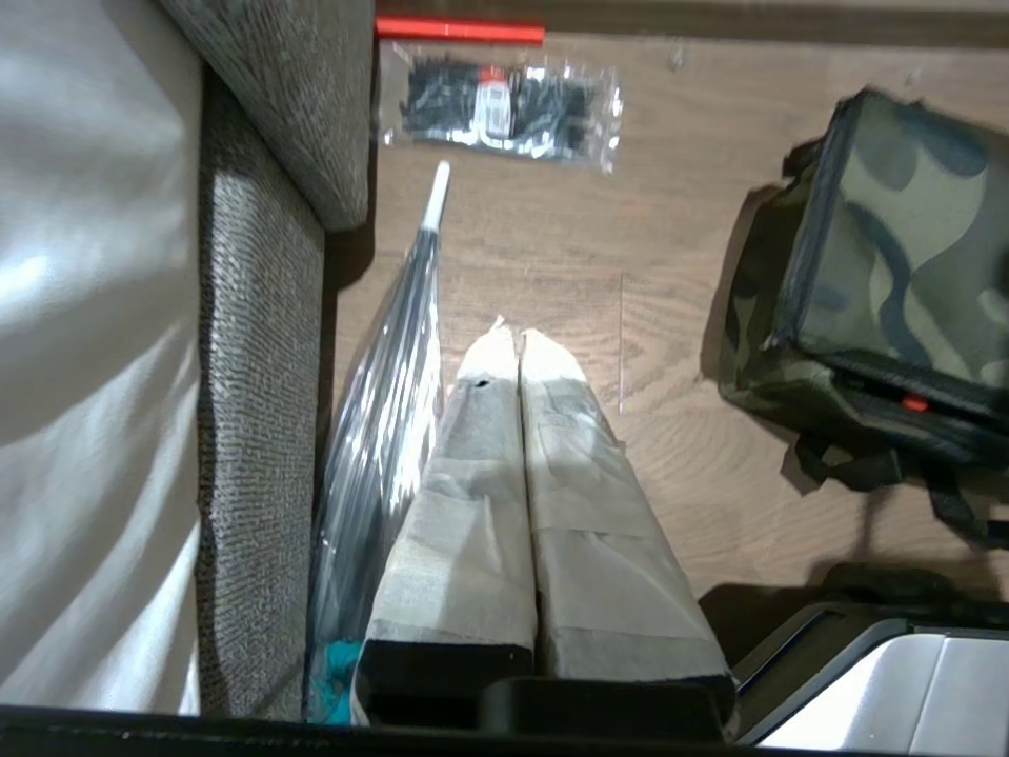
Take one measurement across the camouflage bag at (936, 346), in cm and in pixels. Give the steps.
Real size ≈ 25.0 cm
Endpoints: (903, 478), (993, 131)
Apparent size = sqrt((993 - 903)^2 + (478 - 131)^2) = 358 px
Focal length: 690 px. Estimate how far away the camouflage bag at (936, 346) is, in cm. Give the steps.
Depth = focal length * real size / apparent size = 690 * 25.0 / 358 = 48.2 cm
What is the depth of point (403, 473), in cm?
59.3
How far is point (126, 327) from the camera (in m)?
0.238
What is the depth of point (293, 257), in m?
0.440
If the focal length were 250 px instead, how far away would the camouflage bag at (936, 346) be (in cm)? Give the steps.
Depth = focal length * real size / apparent size = 250 * 25.0 / 358 = 17.5 cm
